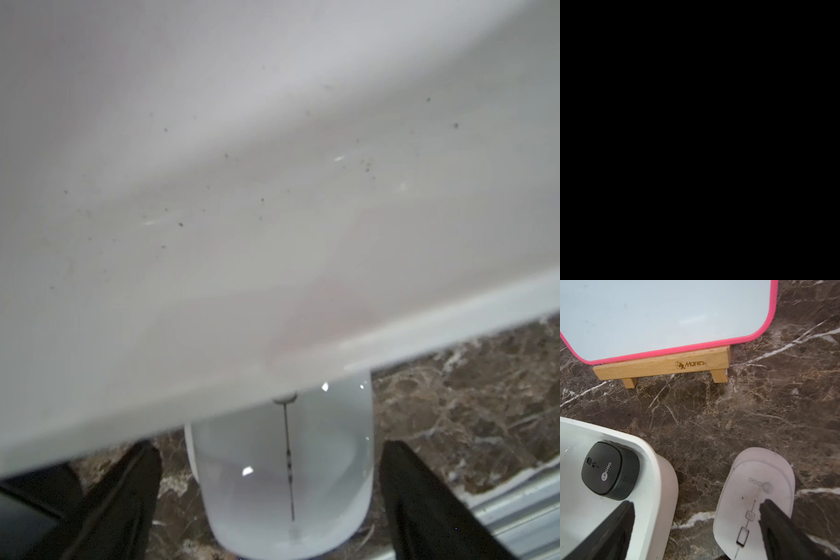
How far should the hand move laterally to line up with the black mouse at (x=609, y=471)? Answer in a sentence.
Measured left/right from the fingertips, the black mouse at (x=609, y=471) sits 104 mm to the left.

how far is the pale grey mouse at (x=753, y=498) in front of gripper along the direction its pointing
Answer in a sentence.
Looking down the gripper's axis, the fingertips are behind the pale grey mouse at (x=753, y=498) by 31 mm.

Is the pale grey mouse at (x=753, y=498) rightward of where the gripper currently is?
yes

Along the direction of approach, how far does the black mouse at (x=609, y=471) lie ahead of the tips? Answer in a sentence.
Measured along the approach axis, the fingertips are short of the black mouse at (x=609, y=471) by 81 mm.

